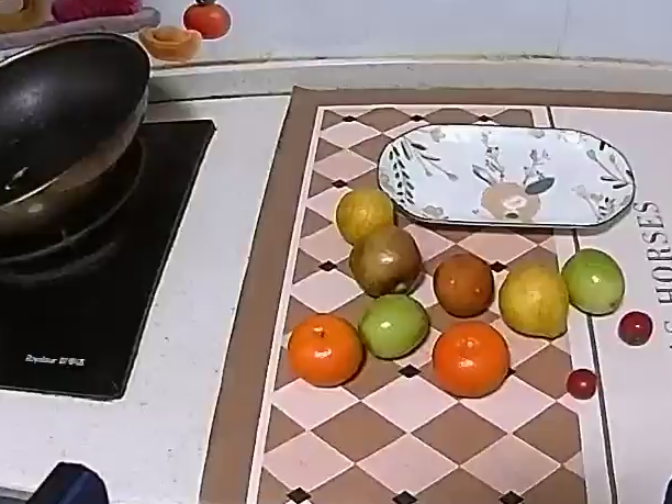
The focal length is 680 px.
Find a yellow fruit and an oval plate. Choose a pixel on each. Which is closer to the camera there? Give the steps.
Yellow fruit: pixel (535, 300), depth ≈ 57.2 cm
Oval plate: pixel (474, 176), depth ≈ 73.4 cm
Comparison: 57.2 < 73.4
Closer: yellow fruit
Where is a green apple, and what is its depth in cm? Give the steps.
Pixel: (590, 275)
Opposite edges: (584, 249), (604, 314)
Apparent span = √((604 - 584)² + (314 - 249)²) = 68 px
True span ≈ 6.2 cm
Distance = focal length × true span / apparent span = 680 × 6.2 / 68 = 62.0 cm
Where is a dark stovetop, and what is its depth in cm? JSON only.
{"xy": [65, 335], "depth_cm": 62.3}
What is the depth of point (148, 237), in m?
0.70
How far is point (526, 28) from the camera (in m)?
0.80
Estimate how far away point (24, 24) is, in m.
0.79
